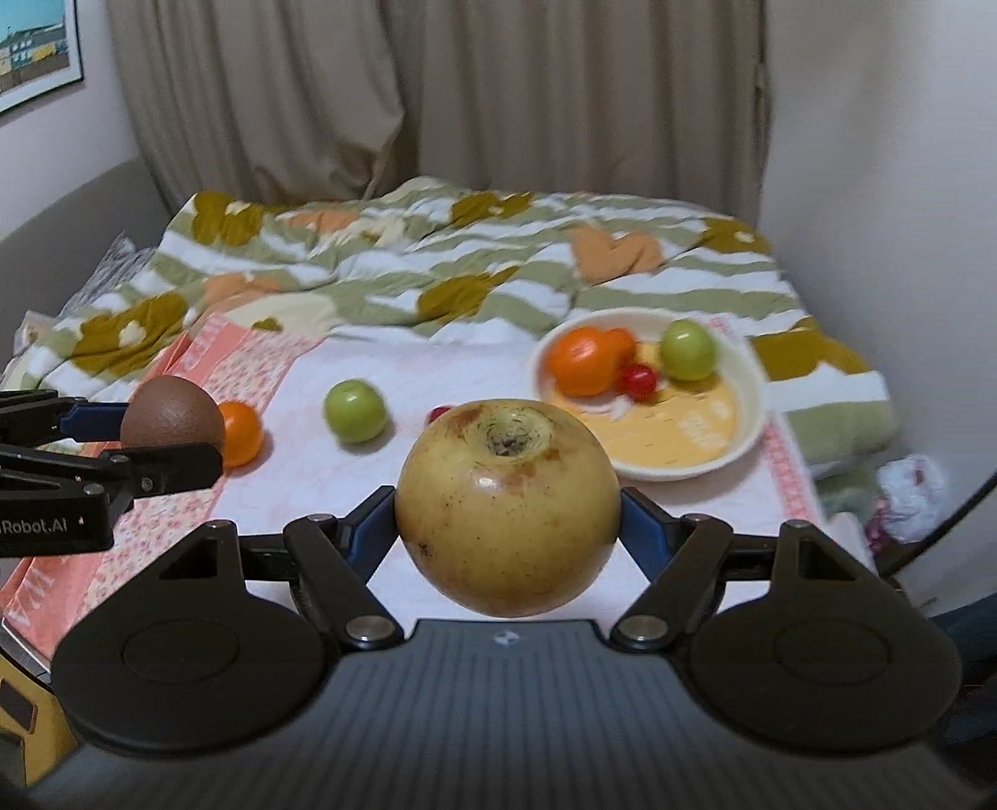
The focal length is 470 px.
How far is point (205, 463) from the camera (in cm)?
15.0
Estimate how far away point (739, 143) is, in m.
1.171
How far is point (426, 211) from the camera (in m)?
1.163
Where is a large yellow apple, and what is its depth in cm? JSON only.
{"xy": [506, 499], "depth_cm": 10.5}
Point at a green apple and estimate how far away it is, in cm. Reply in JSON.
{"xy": [354, 406], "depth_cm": 34.8}
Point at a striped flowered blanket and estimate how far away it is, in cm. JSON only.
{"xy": [434, 260], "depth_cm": 100.9}
